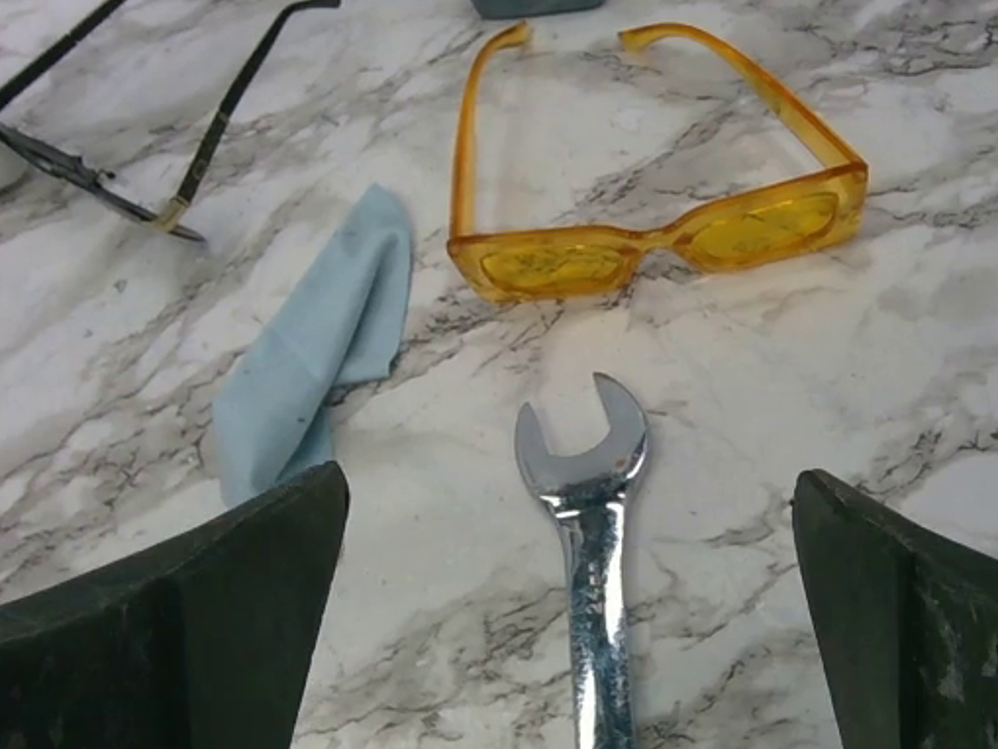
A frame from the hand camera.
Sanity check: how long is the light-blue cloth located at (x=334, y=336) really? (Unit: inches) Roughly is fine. 5 inches
